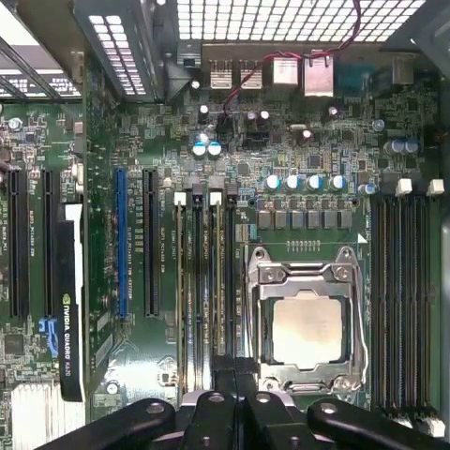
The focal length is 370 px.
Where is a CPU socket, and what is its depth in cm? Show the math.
Pixel: (308, 346)
Endpoints: (303, 262), (312, 392)
Size in the image = sqrt((312 - 303)**2 + (392 - 262)**2) = 130 px
Physical size ~ 8.1 cm
Distance = focal length * physical size / size in the image = 370 * 8.1 / 130 = 23.1 cm
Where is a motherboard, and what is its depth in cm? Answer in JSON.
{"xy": [238, 230], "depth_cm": 23.4}
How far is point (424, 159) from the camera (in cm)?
23.9
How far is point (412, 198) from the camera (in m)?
0.231
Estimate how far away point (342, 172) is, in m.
0.237
